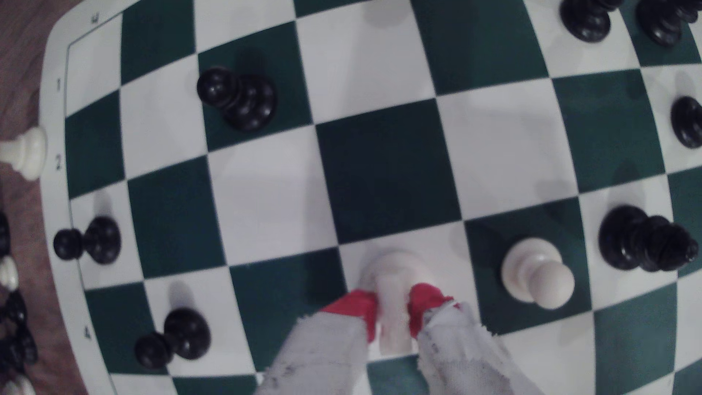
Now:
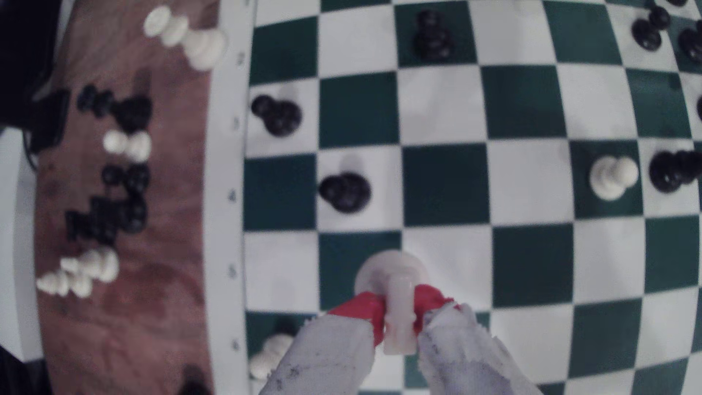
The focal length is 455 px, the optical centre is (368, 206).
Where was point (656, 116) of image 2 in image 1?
[607, 148]
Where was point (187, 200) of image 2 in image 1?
[57, 333]
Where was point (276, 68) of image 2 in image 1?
[88, 170]
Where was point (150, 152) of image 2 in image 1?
[18, 278]
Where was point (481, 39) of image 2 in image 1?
[314, 85]
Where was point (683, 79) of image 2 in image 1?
[648, 77]
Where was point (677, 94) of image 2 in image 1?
[639, 104]
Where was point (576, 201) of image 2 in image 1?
[480, 307]
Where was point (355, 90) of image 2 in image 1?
[164, 194]
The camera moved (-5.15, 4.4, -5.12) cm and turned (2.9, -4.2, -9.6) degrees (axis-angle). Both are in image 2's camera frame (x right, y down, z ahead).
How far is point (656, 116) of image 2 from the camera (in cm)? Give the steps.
In image 1: (607, 148)
Lens distortion: too large to triangulate
Estimated depth ≈ 16.7 cm
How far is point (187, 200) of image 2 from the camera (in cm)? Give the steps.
In image 1: (57, 333)
Lens distortion: too large to triangulate
Estimated depth ≈ 20.8 cm
